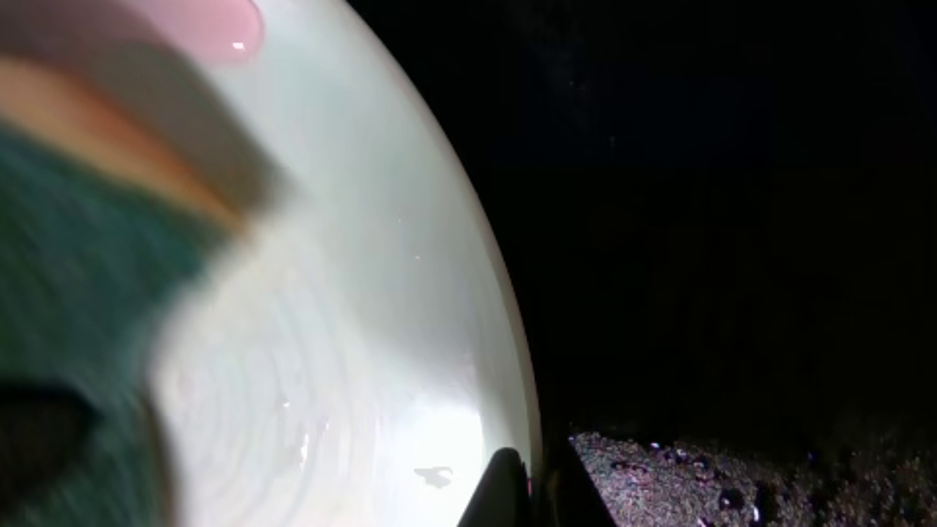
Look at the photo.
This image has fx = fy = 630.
Question: In order to align with the sponge @ (63, 222), should the arm translate left or right? Tell me briefly.
Answer: From what I can see, left.

Question: How far in the gripper's pointing direction does the sponge @ (63, 222) lie beyond the fingertips? A rough figure will do. Tell me briefly.
Answer: Approximately 0.04 meters.

